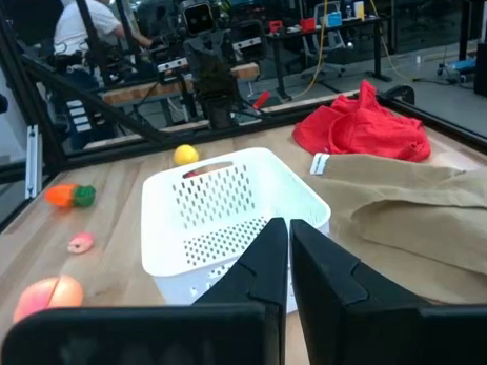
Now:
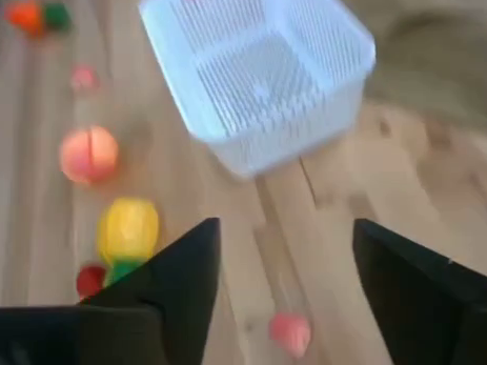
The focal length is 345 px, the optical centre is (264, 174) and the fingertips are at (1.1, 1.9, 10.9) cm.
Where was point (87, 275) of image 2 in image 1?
out of view
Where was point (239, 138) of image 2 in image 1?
[187, 274]
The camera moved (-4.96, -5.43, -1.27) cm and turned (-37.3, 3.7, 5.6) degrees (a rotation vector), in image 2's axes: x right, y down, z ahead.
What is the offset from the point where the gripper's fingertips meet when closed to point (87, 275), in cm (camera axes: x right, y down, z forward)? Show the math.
Same point in image 1: out of view, so can't triangulate
Depth ≈ 28.5 cm
Right of the camera ≈ -14.8 cm
Down from the camera ≈ 8.4 cm
From the fingertips = (right, down, depth) - fingertips = (-14.8, 8.4, 28.5) - (1.1, 1.9, 10.9) = (-15.9, 6.5, 17.6) cm
Between the fingers? no
